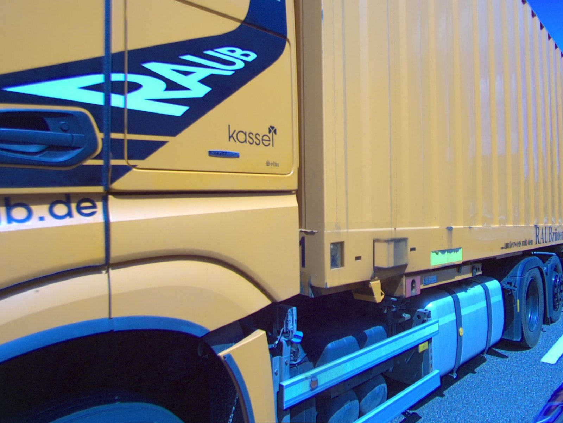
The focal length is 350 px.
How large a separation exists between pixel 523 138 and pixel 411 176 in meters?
2.63

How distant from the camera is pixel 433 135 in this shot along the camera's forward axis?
2438 mm

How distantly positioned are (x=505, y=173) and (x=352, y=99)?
246 centimetres

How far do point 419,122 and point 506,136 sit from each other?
173cm

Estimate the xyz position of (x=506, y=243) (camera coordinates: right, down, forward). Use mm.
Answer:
(2107, 286, 3196)

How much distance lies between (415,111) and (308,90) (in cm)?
104

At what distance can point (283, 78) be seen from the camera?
51.8 inches

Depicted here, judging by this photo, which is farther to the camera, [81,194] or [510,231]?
[510,231]

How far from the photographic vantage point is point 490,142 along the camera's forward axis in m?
3.10

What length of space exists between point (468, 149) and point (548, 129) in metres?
2.63

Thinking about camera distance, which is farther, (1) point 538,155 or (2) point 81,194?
(1) point 538,155

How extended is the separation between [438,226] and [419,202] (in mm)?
384

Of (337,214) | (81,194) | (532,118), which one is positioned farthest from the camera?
(532,118)

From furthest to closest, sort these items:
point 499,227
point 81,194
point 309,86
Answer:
point 499,227 > point 309,86 > point 81,194

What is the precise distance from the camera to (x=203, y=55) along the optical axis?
1.20 m

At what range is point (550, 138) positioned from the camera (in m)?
4.38

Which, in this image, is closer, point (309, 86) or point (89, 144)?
point (89, 144)

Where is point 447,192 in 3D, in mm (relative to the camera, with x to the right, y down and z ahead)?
(1217, -132, 2513)

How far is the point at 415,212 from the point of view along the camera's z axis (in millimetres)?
2029

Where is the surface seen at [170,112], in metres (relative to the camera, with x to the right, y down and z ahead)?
(-0.49, -0.42, 1.55)

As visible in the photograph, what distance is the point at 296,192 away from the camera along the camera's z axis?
1.64 metres

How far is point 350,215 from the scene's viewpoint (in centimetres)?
211

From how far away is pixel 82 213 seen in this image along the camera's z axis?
123cm
